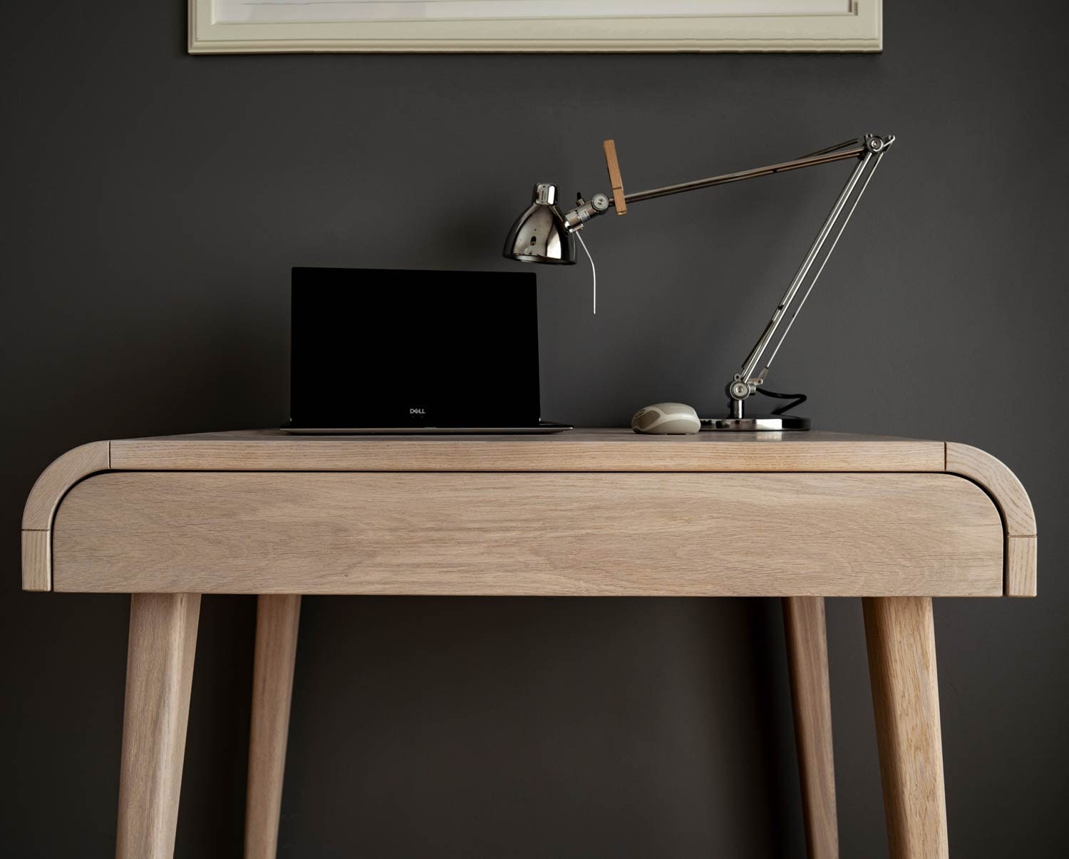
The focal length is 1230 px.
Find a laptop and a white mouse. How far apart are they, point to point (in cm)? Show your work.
Laptop: pixel (415, 353), depth: about 173.2 cm
White mouse: pixel (666, 419), depth: about 158.0 cm
Gap in the image plane: about 35.1 cm
Depth gap = 173.2 - 158.0 = 15.2 cm
Total distance = sqrt(gap in the image plane^2 + depth gap^2) = sqrt(35.1^2 + 15.2^2) = 38.2 cm
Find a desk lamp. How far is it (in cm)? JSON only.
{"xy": [562, 230], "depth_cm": 183.4}
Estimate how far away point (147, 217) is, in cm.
203.8
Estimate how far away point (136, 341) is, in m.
2.04
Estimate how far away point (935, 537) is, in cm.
135.3
